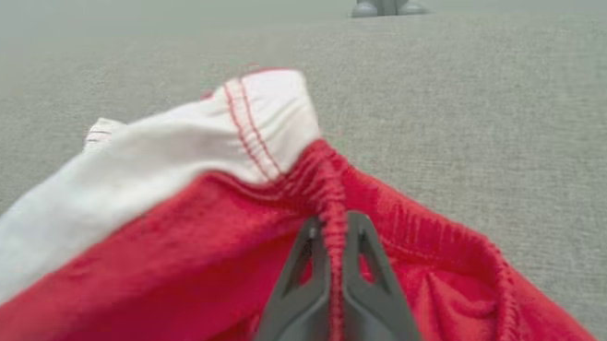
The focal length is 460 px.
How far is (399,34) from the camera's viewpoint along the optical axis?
1.064 feet

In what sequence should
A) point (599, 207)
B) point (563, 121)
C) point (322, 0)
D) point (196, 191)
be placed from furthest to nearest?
1. point (322, 0)
2. point (563, 121)
3. point (599, 207)
4. point (196, 191)

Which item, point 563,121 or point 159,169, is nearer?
point 159,169

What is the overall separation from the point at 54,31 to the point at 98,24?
0.107 m

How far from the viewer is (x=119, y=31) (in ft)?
2.690

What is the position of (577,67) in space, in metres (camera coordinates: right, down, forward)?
(0.153, -0.057, 0.250)

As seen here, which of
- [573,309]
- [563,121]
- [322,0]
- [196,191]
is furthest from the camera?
[322,0]

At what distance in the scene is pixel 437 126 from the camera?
0.235 m

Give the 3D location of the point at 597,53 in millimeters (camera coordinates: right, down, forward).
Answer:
(170, -67, 257)

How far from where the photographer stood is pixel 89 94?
34.9 centimetres

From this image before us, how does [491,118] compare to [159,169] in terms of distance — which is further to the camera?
[491,118]

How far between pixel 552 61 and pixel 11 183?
33.3 centimetres

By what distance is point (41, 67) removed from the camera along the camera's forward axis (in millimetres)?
421

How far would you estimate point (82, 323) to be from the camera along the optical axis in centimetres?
10.3

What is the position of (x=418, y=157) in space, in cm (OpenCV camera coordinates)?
(5.7, -0.6, 22.2)

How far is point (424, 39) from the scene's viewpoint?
31.1cm

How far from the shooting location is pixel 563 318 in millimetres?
134

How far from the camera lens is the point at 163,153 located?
98 millimetres

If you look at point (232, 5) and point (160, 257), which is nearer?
point (160, 257)

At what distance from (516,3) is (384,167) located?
472 mm

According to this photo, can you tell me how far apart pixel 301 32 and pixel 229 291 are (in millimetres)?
285

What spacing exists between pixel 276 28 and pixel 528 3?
0.377 meters

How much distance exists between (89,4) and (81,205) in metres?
0.813
